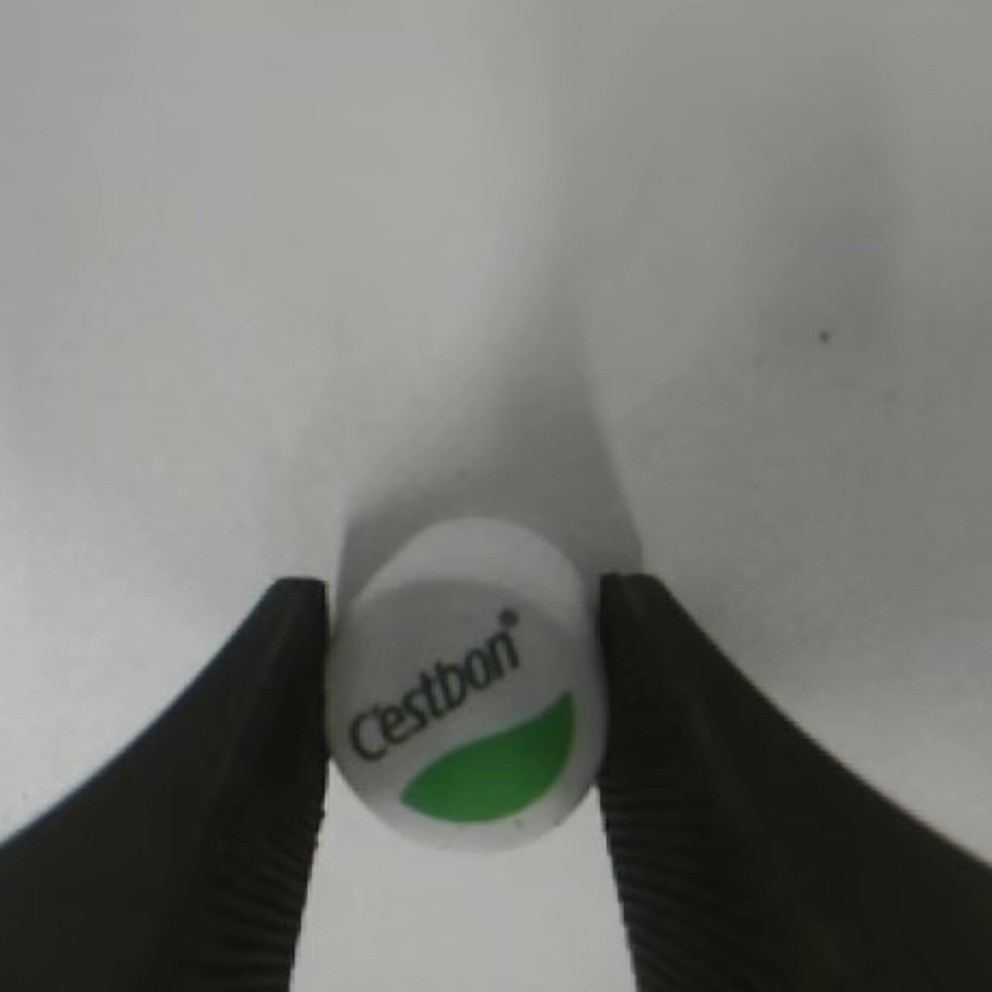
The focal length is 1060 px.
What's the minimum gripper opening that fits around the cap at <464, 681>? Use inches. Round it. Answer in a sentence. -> The cap at <464, 681> has a width of 1 inch.
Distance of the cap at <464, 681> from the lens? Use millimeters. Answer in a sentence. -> From the lens, the cap at <464, 681> is about 108 millimeters away.
